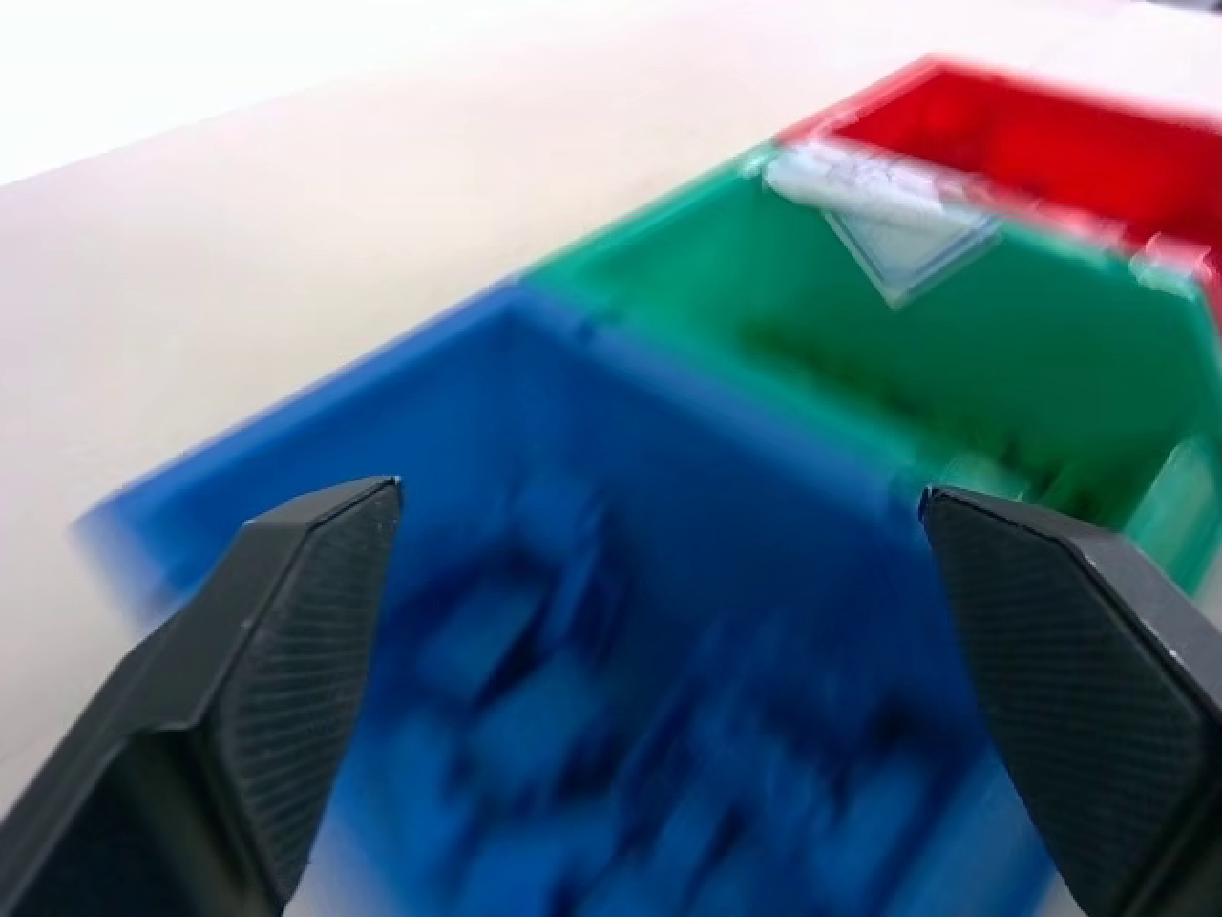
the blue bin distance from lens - 179 mm
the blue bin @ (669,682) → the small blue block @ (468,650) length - 50 mm
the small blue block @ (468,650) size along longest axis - 34 mm
